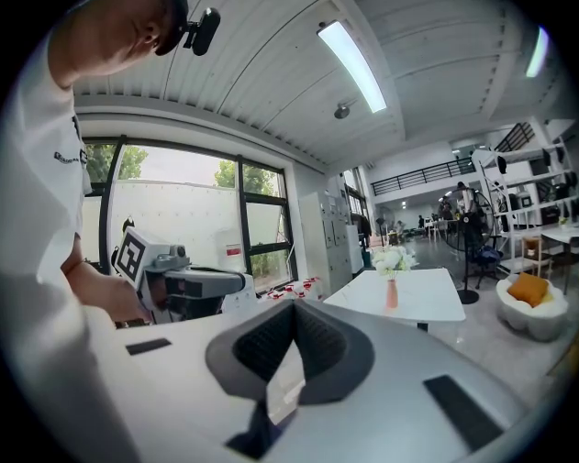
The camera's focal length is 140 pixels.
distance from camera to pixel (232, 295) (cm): 114.4
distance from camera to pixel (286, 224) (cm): 256.7
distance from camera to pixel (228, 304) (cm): 111.3
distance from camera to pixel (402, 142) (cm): 188.3
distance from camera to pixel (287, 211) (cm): 257.4
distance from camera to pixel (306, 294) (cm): 157.2
